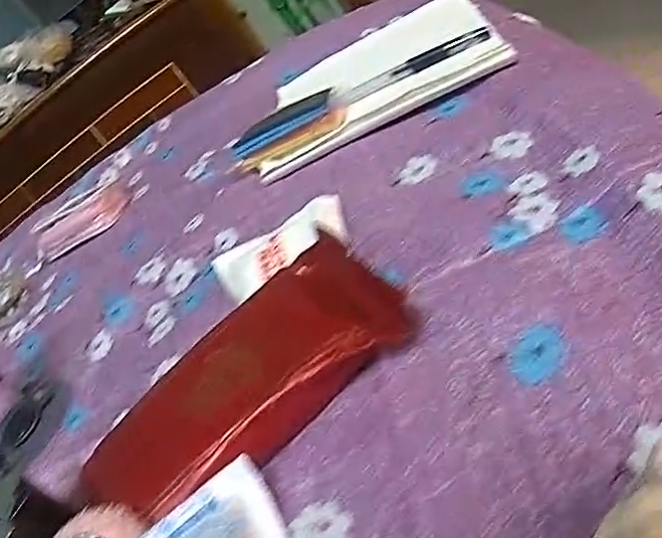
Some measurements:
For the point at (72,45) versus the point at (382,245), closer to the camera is the point at (382,245).
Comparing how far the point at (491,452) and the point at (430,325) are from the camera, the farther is the point at (430,325).
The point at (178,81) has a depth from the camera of 1.155 meters.
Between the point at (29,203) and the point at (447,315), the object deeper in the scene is the point at (29,203).
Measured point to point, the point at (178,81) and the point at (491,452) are 1.099 meters apart.
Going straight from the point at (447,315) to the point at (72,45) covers 1.145 meters.
